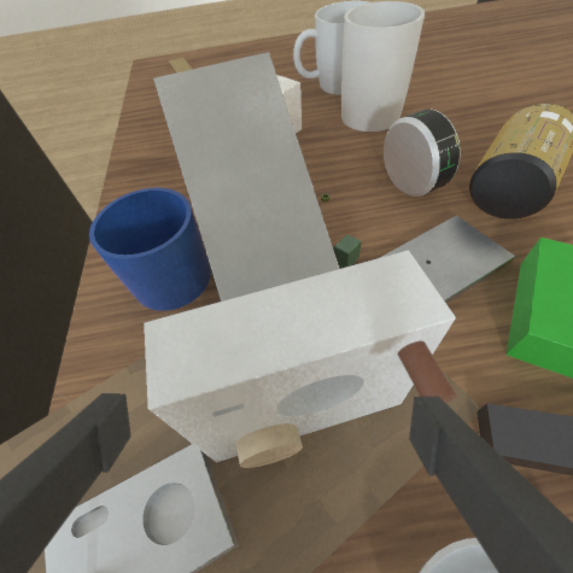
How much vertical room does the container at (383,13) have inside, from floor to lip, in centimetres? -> 12.0
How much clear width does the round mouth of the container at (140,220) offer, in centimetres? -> 8.0
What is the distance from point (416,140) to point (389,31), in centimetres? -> 14.8
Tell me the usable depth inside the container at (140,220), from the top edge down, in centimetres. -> 7.5
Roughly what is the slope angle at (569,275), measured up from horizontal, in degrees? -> 0
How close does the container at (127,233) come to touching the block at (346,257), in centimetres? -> 12.6
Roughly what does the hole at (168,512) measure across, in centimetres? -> 3.4
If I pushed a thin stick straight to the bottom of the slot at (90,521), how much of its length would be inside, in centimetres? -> 0.5
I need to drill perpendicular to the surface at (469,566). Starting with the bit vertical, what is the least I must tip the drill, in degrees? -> 51
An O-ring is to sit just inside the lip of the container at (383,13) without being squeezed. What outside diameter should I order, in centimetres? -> 8.6
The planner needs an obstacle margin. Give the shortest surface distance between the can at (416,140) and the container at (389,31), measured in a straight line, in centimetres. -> 8.2
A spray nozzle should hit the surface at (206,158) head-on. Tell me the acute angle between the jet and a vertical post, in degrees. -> 32
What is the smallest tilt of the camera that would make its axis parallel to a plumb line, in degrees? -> 37
